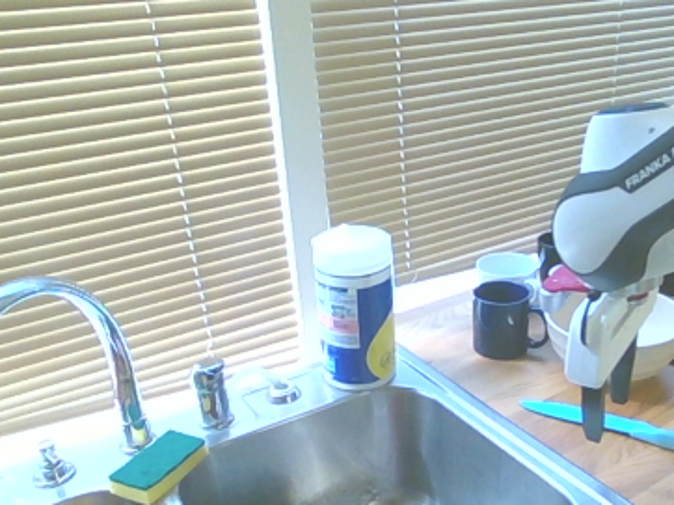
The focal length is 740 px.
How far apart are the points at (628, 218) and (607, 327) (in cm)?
17.3
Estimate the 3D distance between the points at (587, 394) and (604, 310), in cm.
10.7
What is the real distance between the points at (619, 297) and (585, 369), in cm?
8.2
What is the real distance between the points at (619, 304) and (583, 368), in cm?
7.3
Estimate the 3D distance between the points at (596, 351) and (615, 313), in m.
0.05
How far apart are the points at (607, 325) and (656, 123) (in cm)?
18.8
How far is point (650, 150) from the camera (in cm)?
53.4
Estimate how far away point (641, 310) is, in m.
0.80
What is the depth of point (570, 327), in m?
0.71
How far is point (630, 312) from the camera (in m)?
0.77
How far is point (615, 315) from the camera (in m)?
0.72
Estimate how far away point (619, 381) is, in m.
0.85
